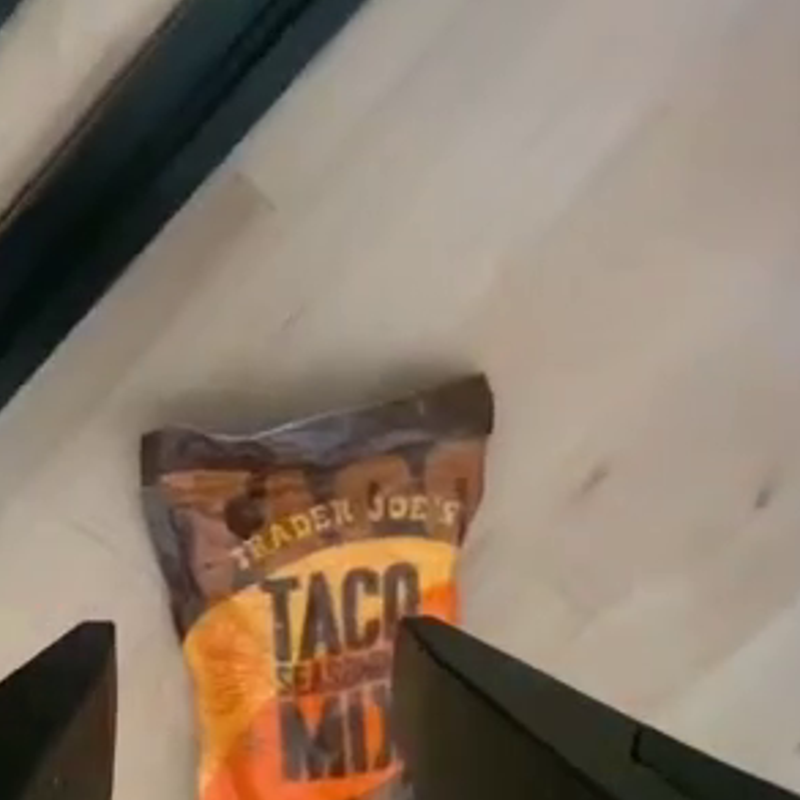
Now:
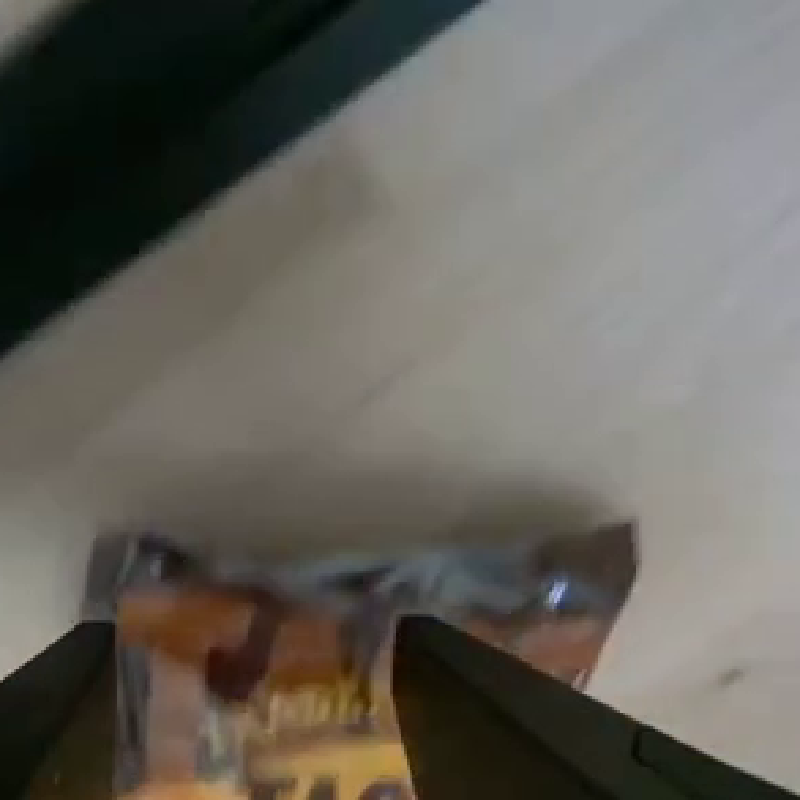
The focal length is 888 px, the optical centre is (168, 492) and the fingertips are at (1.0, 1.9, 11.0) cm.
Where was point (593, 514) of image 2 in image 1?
[461, 370]
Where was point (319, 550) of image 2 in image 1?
[285, 421]
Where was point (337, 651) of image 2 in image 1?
[308, 489]
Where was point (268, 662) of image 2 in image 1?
[264, 507]
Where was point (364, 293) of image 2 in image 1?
[273, 257]
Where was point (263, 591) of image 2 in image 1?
[253, 459]
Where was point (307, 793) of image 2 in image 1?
[308, 585]
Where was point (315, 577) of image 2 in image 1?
[286, 440]
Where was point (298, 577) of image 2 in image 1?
[275, 441]
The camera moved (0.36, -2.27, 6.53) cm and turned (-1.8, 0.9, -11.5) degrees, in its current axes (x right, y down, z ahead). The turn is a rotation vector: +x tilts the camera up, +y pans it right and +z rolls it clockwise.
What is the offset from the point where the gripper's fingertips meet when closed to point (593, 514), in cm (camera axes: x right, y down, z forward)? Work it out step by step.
In image 1: (461, 370)
Lens distortion: small
Corrected for the turn = (461, 370) rotated by (1.8, -0.9, 11.5) degrees = (468, 402)
Disparity in x = 468 - 593 = -125 px
Pixels from centre = 468 - 168 = 300 px
Depth = (focal length * move right - pixels from centre * move ahead) / disparity = (888 * 0.36 - 300 * 6.53) / (-125) = (319.68 - 1959) / (-125) = -1639.32 / (-125) = 13.1 cm
Right of the camera = (x - centre x) * depth / focal length = (593 - 168) * 13.1 / 888 = 6.3 cm
Down from the camera = (y - centre y) * depth / focal length = (514 - 492) * 13.1 / 888 = 0.3 cm
From the fingertips = (right, down, depth) - fingertips = (6.3, 0.3, 13.1) - (1.0, 1.9, 11.0) = (5.3, -1.6, 2.1) cm
Between the fingers? no
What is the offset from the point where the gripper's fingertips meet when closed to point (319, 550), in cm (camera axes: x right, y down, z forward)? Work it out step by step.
In image 1: (285, 421)
Lens distortion: small
Corrected for the turn = (285, 421) rotated by (1.8, -0.9, 11.5) degrees = (286, 417)
Disparity in y = 417 - 550 = -133 px
Pixels from centre = 417 - 492 = -75 px
Depth = (focal length * move down - pixels from centre * move ahead) / disparity = (888 * (-2.27) - (-75) * 6.53) / (-133) = (-2015.76 - (-489.75)) / (-133) = -1526.01 / (-133) = 11.5 cm
Right of the camera = (x - centre x) * depth / focal length = (319 - 168) * 11.5 / 888 = 2.0 cm
Down from the camera = (y - centre y) * depth / focal length = (550 - 492) * 11.5 / 888 = 0.8 cm
From the fingertips = (right, down, depth) - fingertips = (2.0, 0.8, 11.5) - (1.0, 1.9, 11.0) = (1.0, -1.1, 0.5) cm
Between the fingers? maybe
